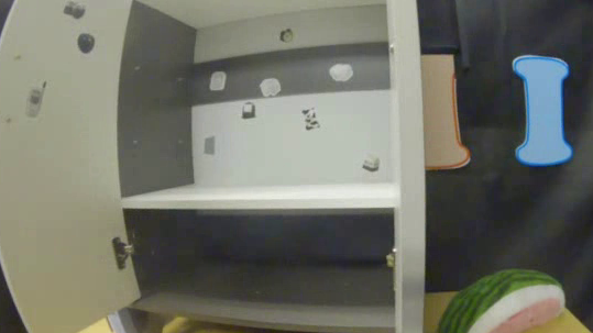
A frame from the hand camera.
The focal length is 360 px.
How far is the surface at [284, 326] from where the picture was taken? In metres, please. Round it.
0.57 metres
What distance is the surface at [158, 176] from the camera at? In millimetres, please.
702 millimetres
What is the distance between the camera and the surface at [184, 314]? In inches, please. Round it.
24 inches
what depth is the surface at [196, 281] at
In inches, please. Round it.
29 inches
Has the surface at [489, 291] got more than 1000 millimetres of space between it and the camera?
no
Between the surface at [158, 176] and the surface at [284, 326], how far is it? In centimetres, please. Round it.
42 centimetres
